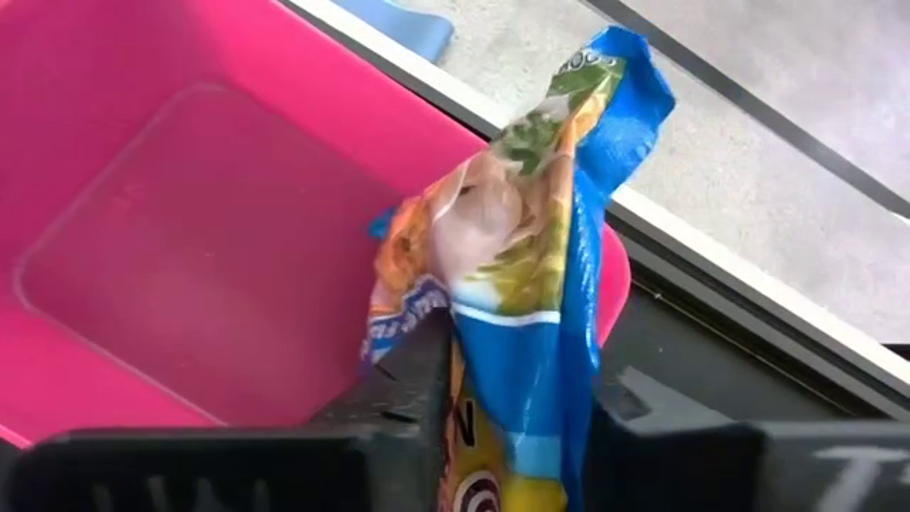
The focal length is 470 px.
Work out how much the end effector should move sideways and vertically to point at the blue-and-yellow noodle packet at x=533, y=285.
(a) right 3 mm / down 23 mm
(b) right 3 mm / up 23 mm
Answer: (b)
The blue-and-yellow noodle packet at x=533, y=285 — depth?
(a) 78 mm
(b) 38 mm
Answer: (a)
